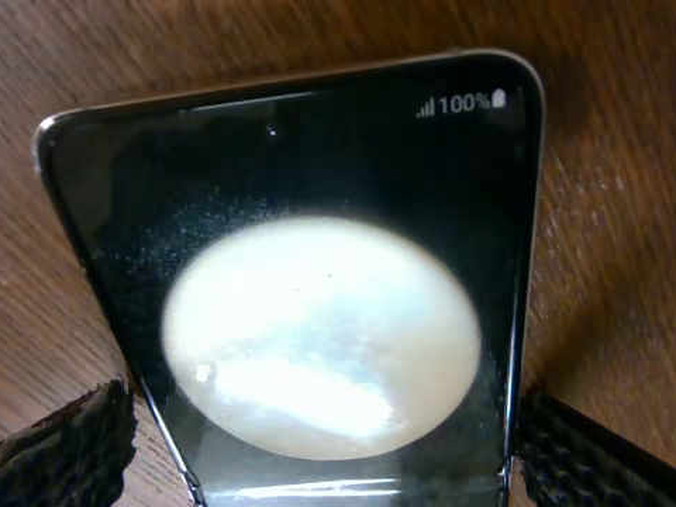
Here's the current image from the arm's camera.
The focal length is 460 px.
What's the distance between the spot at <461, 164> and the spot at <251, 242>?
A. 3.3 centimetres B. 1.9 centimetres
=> A.
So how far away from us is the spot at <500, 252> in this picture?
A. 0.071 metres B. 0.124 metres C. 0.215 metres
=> A.
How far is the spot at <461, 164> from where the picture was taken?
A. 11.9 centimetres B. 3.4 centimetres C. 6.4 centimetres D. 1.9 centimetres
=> C.
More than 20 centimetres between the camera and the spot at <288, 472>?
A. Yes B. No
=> B.
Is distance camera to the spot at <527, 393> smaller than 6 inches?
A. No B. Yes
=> B.
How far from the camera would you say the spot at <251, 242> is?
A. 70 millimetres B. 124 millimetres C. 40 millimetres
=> A.
